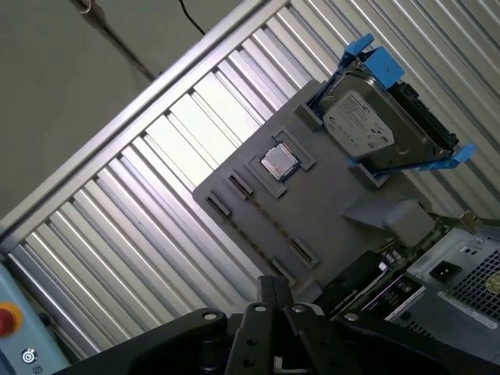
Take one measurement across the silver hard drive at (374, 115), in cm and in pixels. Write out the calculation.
Actual span ≈ 9.8 cm
Edges: (339, 76), (418, 163)
Apparent span = √((418 − 339)² + (163 − 76)²) = 118 px
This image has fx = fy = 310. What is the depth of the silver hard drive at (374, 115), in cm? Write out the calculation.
Distance = focal length × actual span / apparent span = 310 × 9.8 / 118 = 25.7 cm
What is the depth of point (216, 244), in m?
0.377
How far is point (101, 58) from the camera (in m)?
1.121
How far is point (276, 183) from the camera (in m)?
0.362
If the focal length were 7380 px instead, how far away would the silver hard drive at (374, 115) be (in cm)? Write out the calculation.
Distance = focal length × actual span / apparent span = 7380 × 9.8 / 118 = 612.9 cm
